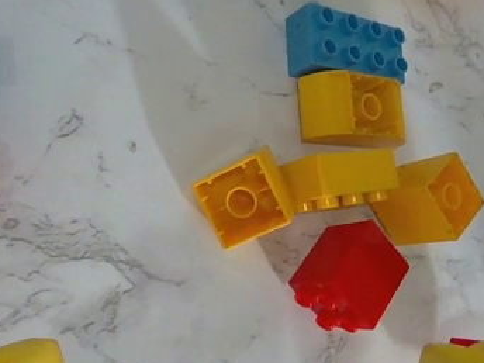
Is the strip of image to the left of the red tilted plastic brick at (349,272) narrower than the strip to its right? -> No
If the items were listed from top to bottom as they appear in the image, would the red tilted plastic brick at (349,272) come after the blue eight-stud plastic brick at (344,40)? -> Yes
With pixel columns counted from the left edge, is the blue eight-stud plastic brick at (344,40)'s column minus the centre column negative or positive? -> Positive
